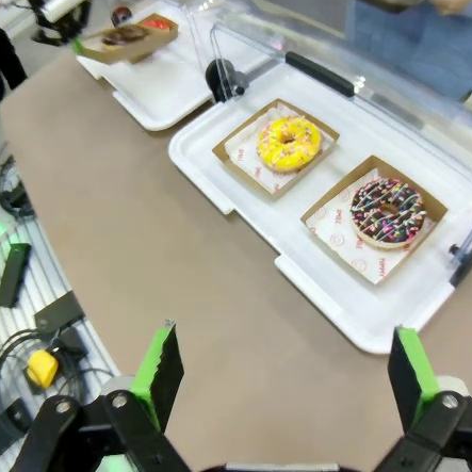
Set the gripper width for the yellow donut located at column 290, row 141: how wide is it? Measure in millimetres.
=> 90
